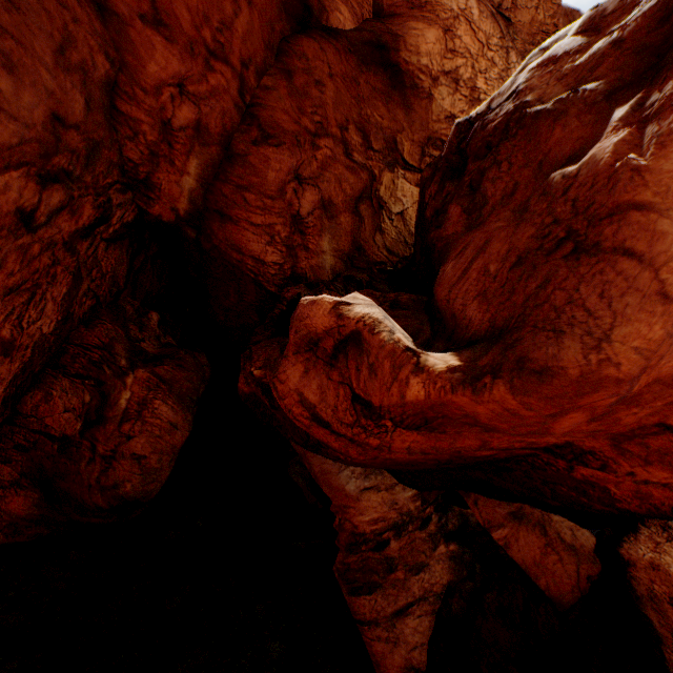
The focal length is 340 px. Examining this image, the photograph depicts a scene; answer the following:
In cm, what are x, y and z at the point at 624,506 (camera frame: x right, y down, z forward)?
(614, 363, 718)

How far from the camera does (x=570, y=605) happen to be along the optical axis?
8727 mm

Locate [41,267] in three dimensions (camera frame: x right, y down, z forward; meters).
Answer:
(-8.96, -2.09, 10.22)

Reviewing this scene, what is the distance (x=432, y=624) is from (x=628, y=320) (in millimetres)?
11033

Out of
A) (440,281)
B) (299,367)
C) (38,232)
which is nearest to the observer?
(440,281)

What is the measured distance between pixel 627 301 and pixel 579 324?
0.46 meters

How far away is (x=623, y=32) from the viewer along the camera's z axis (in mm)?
5062

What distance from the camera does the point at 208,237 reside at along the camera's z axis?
567 inches

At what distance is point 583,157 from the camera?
4711 mm

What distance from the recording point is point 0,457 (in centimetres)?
1061

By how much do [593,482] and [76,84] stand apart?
16.2 m

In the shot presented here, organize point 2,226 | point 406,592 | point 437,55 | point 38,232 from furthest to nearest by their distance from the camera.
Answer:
1. point 437,55
2. point 406,592
3. point 38,232
4. point 2,226

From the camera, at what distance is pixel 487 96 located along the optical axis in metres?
13.7

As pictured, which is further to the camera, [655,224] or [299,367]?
[299,367]

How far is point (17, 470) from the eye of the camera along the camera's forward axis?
10.7 metres

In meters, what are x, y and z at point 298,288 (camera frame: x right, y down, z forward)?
(-1.39, -1.74, 12.23)

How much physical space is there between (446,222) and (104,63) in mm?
11461

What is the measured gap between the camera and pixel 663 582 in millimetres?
6891

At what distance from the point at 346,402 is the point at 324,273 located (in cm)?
856

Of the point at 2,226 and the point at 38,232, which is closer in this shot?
the point at 2,226

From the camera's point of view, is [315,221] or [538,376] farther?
[315,221]

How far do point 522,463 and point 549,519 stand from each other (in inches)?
174

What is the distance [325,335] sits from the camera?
613 centimetres
